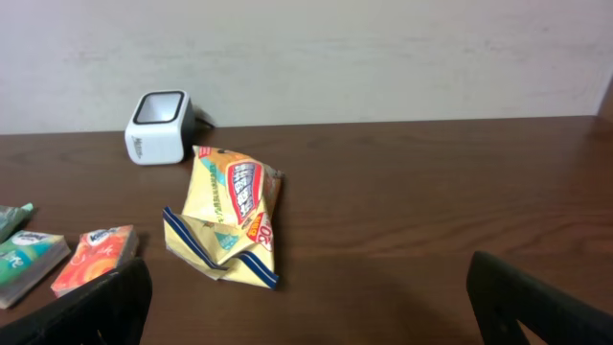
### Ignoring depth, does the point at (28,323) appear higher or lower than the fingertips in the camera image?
In the camera image, the point at (28,323) appears lower than the fingertips.

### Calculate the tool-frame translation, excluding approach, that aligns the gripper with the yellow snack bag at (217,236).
Move the gripper 7.9 cm to the left and 10.1 cm down.

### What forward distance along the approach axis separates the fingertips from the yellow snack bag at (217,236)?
16.1 cm.

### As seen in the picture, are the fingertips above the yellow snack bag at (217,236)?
No.

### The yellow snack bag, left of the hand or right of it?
The yellow snack bag? left.

